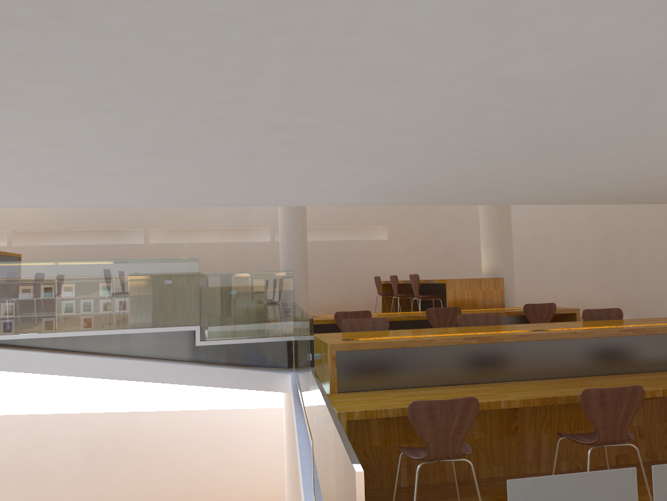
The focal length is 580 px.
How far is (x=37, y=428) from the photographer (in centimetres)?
958

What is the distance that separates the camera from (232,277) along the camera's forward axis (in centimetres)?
664

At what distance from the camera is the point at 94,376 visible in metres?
6.17

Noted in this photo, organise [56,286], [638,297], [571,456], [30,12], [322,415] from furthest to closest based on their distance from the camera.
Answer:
1. [638,297]
2. [56,286]
3. [571,456]
4. [322,415]
5. [30,12]

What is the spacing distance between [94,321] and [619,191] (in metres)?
5.75

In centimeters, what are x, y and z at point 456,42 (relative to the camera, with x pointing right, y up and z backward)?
(12, 21, -58)

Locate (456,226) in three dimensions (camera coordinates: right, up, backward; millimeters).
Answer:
(2378, 458, -11130)

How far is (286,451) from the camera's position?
855 centimetres

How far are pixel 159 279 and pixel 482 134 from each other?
591cm

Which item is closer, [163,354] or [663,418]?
[663,418]

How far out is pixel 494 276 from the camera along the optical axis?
780 centimetres

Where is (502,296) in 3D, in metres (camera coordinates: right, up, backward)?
(2.14, -0.58, -7.30)

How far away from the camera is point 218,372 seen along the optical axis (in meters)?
6.50

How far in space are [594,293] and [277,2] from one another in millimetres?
8781

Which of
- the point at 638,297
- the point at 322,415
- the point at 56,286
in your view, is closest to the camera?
the point at 322,415

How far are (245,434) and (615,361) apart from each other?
7.49 meters

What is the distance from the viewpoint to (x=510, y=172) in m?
1.33

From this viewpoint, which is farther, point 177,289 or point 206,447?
point 206,447

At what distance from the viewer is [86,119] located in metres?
0.81

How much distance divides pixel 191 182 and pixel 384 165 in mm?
456

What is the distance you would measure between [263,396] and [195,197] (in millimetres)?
9295

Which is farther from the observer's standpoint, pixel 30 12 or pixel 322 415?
pixel 322 415

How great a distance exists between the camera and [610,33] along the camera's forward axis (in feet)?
1.89
